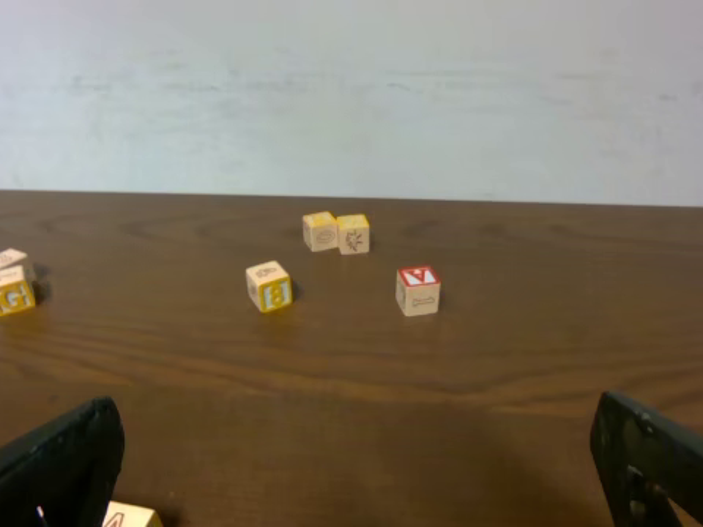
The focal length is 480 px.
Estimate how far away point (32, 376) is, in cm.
34.6
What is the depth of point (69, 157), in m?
0.638
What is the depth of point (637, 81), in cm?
49.7
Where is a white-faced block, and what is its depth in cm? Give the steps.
Location: (8, 286)
Endpoints: (4, 270), (15, 313)
Span in pixels = √((15 - 4)² + (313 - 270)²) = 44 px
Actual span ≈ 3.9 cm
Depth = focal length · actual span / span in pixels = 480 · 3.9 / 44 = 42.5 cm
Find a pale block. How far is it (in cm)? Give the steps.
Location: (268, 278)
Endpoints: (264, 264), (276, 310)
Span in pixels = √((276 - 264)² + (310 - 264)²) = 48 px
Actual span ≈ 4.0 cm
Depth = focal length · actual span / span in pixels = 480 · 4.0 / 48 = 40.0 cm
